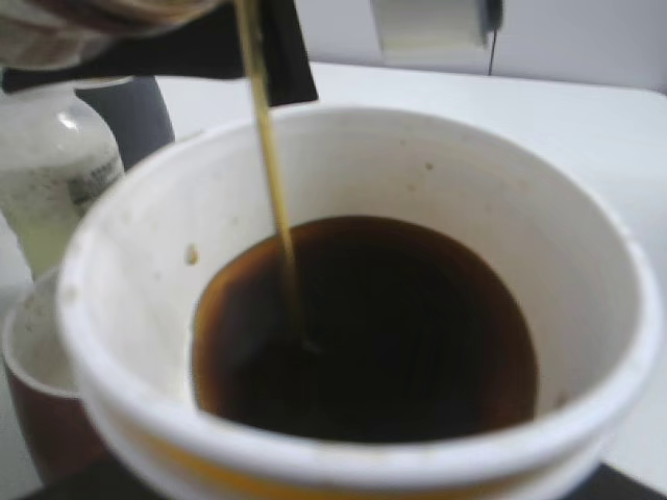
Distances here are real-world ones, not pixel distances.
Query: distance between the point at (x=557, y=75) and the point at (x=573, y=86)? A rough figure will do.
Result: 4 cm
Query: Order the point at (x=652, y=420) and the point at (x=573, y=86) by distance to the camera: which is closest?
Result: the point at (x=652, y=420)
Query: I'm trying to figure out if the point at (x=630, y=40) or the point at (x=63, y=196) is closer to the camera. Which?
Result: the point at (x=63, y=196)
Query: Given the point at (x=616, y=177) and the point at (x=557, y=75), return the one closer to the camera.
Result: the point at (x=616, y=177)
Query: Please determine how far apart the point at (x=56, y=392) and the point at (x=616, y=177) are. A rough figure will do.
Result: 40 cm
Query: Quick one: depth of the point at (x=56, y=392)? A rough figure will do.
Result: 14 cm
